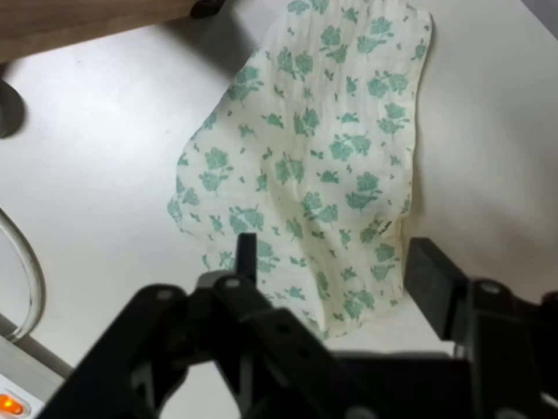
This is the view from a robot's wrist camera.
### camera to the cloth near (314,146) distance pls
Roughly 30.6 cm.

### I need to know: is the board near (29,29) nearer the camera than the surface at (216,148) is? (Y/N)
Y.

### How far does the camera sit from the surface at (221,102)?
28.6 cm.

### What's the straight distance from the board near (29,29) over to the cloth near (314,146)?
Approximately 19.8 cm.

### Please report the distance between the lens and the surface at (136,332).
I'd estimate 9.8 cm.

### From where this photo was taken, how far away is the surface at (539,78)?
The depth is 29.9 cm.

